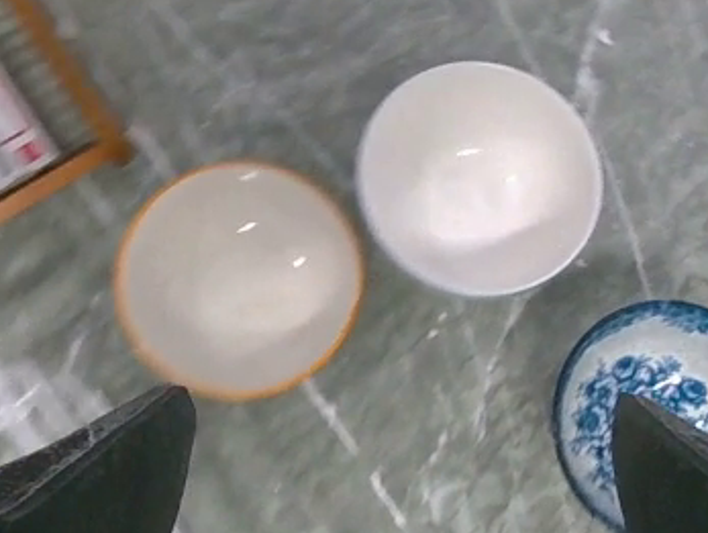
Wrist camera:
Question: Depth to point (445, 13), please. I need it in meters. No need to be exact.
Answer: around 0.47m

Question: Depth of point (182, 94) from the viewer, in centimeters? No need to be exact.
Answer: around 45cm

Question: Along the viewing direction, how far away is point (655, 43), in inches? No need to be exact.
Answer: around 19in

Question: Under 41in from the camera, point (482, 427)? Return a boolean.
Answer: true

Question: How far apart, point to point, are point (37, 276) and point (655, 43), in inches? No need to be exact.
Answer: around 15in

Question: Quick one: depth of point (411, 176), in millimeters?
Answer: around 411mm

